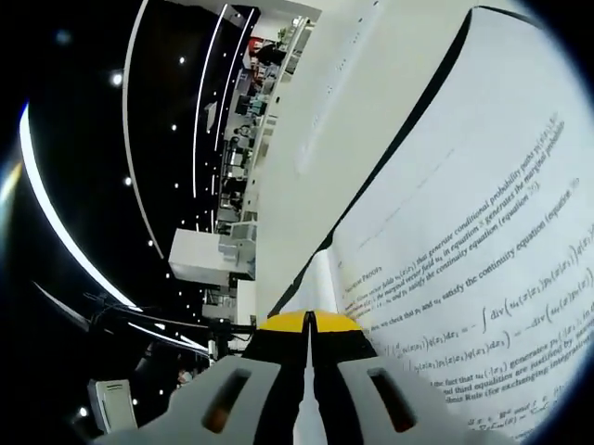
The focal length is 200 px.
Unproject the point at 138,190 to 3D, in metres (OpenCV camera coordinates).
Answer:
(-2.769, -0.607, 2.355)

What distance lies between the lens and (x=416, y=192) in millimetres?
68

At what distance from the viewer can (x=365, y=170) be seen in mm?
123

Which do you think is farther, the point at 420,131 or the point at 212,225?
the point at 212,225

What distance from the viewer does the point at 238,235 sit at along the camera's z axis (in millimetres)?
3199

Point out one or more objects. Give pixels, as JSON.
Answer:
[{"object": "printed page", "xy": [483, 251]}]

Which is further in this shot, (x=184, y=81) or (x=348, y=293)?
(x=184, y=81)

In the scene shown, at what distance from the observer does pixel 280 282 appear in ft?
0.961

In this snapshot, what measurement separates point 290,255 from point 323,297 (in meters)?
0.137

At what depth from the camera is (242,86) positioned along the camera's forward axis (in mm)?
3543

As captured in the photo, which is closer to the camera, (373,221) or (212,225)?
(373,221)

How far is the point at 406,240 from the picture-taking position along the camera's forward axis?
7.0 centimetres

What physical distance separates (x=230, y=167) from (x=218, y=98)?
7.542ft

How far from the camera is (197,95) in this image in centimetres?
328.8

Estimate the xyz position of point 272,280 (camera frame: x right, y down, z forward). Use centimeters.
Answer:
(-6.1, 10.1, 35.8)

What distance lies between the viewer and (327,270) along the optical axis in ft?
0.432

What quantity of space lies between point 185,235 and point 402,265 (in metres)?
4.969

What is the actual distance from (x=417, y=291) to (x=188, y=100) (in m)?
4.868
